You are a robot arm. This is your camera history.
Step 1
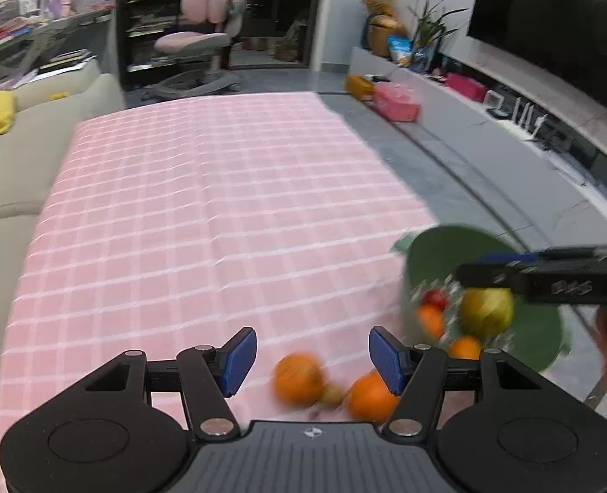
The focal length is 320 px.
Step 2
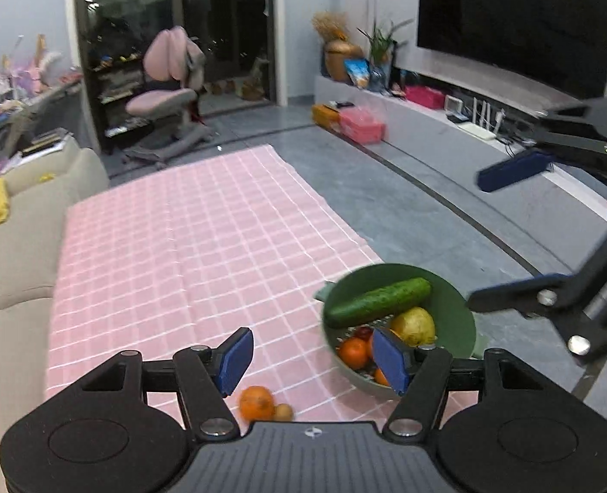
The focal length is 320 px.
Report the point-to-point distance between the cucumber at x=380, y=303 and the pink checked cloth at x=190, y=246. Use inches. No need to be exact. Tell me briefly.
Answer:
They're about 16 inches apart.
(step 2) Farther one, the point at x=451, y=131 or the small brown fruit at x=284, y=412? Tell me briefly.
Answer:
The point at x=451, y=131, it's more distant.
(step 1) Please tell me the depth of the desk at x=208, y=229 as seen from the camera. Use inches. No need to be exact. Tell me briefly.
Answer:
It's about 16 inches away.
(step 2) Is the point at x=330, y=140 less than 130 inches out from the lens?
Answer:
yes
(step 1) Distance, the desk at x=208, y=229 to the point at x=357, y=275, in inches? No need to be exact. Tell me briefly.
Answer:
Around 8 inches.
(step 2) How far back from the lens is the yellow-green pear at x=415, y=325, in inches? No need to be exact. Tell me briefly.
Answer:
I'd estimate 15 inches.
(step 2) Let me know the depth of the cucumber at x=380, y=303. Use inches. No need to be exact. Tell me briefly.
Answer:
Estimated at 15 inches.
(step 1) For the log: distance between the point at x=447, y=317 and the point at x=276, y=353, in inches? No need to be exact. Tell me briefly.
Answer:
roughly 8 inches
